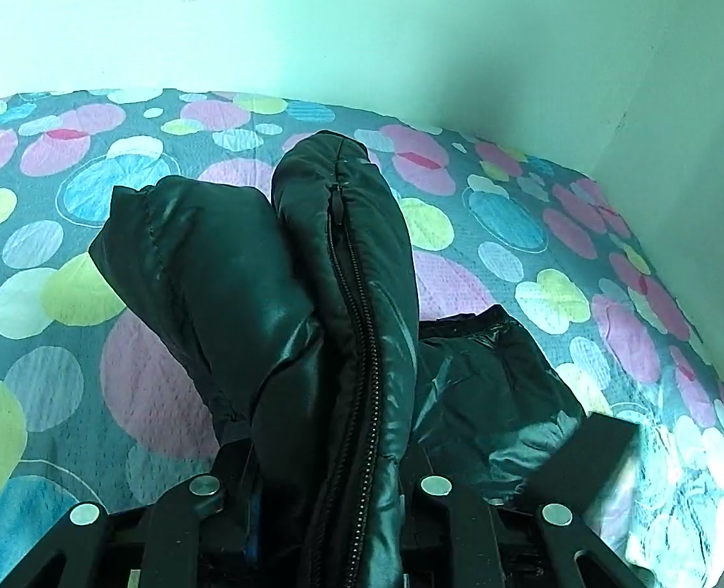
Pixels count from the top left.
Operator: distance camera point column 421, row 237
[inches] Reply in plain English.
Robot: Around 20.4 in.
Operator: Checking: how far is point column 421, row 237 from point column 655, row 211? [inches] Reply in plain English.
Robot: Around 29.8 in.
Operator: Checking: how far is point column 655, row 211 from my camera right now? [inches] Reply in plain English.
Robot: It's 31.8 in away.
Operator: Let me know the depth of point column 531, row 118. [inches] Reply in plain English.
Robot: Approximately 34.0 in.
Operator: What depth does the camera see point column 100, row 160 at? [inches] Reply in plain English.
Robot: Estimated at 17.3 in.
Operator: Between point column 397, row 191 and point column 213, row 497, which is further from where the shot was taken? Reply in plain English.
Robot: Point column 397, row 191 is the farther one.
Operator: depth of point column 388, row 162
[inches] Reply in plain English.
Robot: Point column 388, row 162 sits about 24.9 in away.
